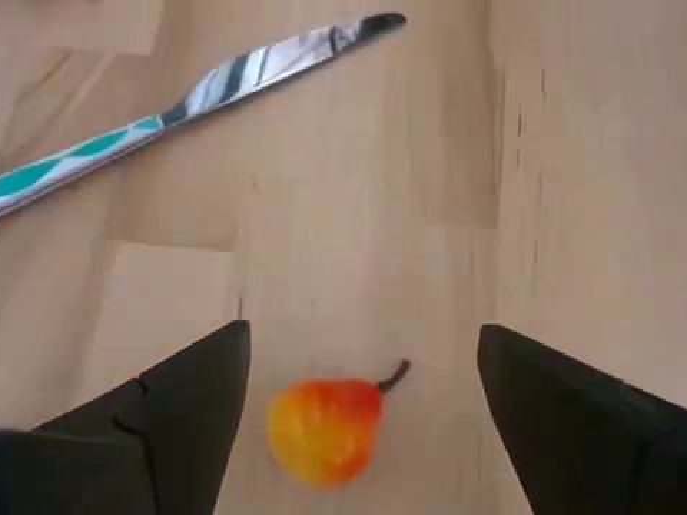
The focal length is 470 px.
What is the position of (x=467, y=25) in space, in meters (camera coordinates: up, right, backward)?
(0.099, 0.053, -0.200)

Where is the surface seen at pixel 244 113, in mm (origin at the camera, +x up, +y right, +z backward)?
(56, -39, -180)

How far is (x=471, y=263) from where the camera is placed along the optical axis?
167 mm

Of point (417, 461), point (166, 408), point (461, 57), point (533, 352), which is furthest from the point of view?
point (461, 57)

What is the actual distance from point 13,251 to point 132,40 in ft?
0.313

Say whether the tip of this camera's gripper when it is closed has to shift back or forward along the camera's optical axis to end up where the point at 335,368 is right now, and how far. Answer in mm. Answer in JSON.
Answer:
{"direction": "forward", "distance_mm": 44}

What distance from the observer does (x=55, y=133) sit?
0.171 metres

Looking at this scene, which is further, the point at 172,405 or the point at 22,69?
the point at 22,69

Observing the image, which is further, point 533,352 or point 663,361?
point 663,361

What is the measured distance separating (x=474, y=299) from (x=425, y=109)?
7.8cm

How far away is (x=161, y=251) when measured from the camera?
0.161m

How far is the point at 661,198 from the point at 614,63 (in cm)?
6.2

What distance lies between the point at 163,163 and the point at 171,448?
0.130 meters

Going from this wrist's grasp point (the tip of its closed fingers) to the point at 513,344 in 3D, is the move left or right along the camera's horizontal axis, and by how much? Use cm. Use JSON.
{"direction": "right", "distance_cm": 2.6}

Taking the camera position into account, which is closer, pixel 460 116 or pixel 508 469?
pixel 508 469

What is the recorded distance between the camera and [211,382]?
7.9 cm

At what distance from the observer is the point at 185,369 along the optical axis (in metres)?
0.077

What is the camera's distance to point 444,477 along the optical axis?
0.145m

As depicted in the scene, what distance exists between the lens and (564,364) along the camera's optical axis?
8.3cm

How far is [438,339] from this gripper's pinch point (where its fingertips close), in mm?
56

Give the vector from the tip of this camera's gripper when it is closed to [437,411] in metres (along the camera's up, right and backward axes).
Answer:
(-0.030, 0.023, -0.042)

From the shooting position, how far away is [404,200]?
0.173 m

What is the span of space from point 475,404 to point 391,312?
0.040m

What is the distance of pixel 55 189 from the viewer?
16.5cm

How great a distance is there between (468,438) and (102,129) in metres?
0.171

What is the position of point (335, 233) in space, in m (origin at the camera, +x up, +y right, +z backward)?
(0.008, -0.003, -0.167)

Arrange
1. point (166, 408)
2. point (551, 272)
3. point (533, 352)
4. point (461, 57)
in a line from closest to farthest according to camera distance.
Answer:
point (166, 408) < point (533, 352) < point (551, 272) < point (461, 57)
